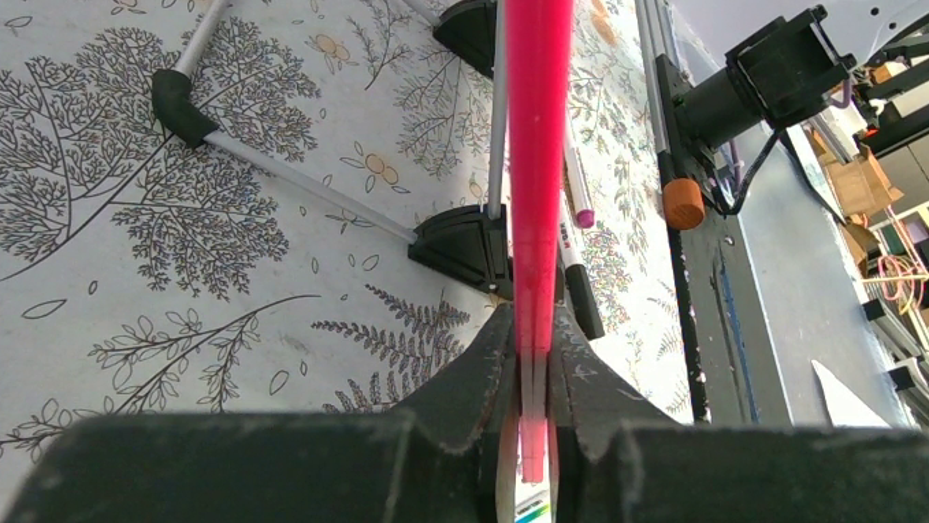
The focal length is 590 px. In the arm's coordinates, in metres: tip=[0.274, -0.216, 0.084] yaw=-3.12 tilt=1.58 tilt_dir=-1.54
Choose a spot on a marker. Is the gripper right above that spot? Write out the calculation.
Marker: pixel (583, 303)
Where the gripper would land: (367, 413)
Error right in the image ≈ 0.099 m
Error up in the image ≈ 0.088 m
Image right, in the arm's axes = (cos(yaw), sin(yaw)) = (cos(-3.12), sin(-3.12)) = (-1.000, -0.022)
Image up, in the arm's axes = (-sin(yaw), cos(yaw)) = (0.022, -1.000)
Move = error right × image right + error up × image up = 0.099 × (-1.000, -0.022) + 0.088 × (0.022, -1.000) = (-0.097, -0.090) m
New position = tip + move = (0.274, -0.216) + (-0.097, -0.090) = (0.177, -0.306) m
Distance to move = √((-0.097)² + (-0.090)²) = 0.132 m
Lined up (within 0.02 m)? 0.132 ≥ 0.02, so no
